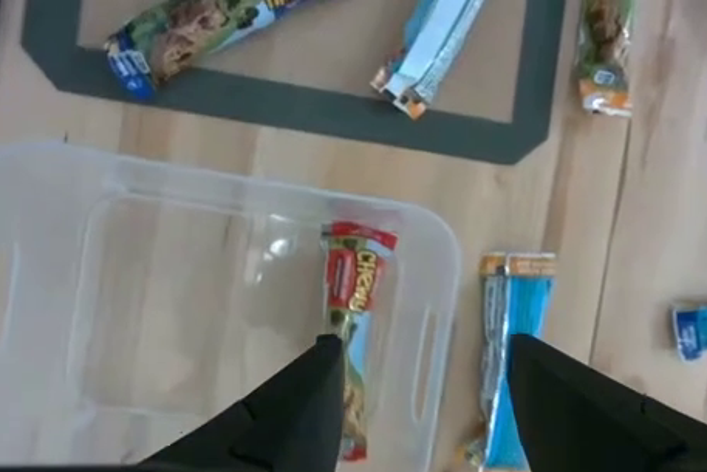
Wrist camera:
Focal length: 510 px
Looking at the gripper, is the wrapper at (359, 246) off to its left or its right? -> Left.
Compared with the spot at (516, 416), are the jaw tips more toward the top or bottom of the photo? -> Top.
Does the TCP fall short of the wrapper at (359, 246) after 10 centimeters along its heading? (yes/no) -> Yes.
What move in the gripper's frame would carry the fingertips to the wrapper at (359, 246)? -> Left 2.7 centimeters, down 2.3 centimeters, forward 15.8 centimeters.
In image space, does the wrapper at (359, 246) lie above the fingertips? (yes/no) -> Yes.
